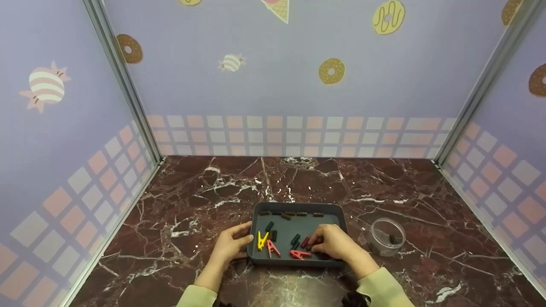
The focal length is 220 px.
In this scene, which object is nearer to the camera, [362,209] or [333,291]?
[333,291]

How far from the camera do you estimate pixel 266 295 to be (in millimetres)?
529

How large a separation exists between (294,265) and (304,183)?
1.011 feet

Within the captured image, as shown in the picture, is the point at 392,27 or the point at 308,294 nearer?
the point at 308,294

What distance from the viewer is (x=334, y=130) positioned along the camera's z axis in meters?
0.887

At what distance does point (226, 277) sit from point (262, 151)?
0.518 m

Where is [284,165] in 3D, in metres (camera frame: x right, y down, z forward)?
(0.036, 0.032, 0.902)

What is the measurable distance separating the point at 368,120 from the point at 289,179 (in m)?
0.381

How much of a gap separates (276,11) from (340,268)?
73.7 cm

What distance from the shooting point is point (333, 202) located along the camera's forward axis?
75.5cm

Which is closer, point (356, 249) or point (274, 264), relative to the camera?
point (356, 249)

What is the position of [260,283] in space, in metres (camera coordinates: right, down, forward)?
(-0.036, 0.310, 0.551)

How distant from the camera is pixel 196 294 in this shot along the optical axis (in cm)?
46.1

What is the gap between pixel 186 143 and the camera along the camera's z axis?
0.946m

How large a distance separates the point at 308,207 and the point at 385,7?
0.635m

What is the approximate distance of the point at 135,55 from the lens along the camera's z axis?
2.398 feet

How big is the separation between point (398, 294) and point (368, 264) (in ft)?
0.240

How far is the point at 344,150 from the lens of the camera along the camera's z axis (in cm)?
94.9

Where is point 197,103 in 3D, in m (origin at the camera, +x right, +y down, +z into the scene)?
(-0.294, -0.207, 0.849)

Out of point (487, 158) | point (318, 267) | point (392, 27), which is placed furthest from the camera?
point (487, 158)

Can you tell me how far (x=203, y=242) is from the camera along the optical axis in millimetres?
636

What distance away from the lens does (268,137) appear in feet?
3.014

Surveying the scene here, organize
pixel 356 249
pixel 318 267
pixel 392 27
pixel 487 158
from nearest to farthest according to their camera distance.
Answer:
pixel 356 249 < pixel 318 267 < pixel 392 27 < pixel 487 158
